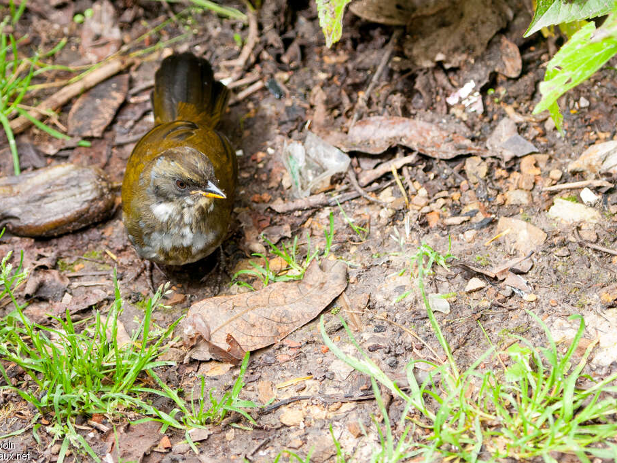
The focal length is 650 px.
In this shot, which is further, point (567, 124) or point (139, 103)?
point (139, 103)

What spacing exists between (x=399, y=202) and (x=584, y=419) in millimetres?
2085

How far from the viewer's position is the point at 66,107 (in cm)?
572

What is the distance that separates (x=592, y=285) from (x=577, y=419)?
106cm

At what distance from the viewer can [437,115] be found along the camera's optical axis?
16.2 ft

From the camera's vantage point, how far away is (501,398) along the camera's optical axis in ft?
10.1

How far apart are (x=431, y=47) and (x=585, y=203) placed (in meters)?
1.79

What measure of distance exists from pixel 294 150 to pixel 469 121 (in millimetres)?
1342

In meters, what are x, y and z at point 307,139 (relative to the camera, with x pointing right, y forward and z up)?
(-0.01, 5.10, 0.72)

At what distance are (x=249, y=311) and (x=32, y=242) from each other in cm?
198

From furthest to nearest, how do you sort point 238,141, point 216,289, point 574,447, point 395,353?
point 238,141 → point 216,289 → point 395,353 → point 574,447

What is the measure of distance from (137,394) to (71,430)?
1.27 feet

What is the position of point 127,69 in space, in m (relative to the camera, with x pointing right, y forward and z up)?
(-1.66, 5.95, 1.49)

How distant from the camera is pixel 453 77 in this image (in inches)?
198

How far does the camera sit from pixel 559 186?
13.9ft

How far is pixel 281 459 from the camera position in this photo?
3.09 m

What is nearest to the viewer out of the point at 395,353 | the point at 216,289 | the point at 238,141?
the point at 395,353

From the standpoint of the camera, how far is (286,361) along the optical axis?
363cm

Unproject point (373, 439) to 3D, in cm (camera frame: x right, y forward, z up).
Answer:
(31, 307, -98)

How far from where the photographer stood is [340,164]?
488 cm

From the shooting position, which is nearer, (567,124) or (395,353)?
(395,353)

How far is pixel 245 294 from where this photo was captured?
4023 millimetres

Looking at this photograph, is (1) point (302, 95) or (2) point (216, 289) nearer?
(2) point (216, 289)
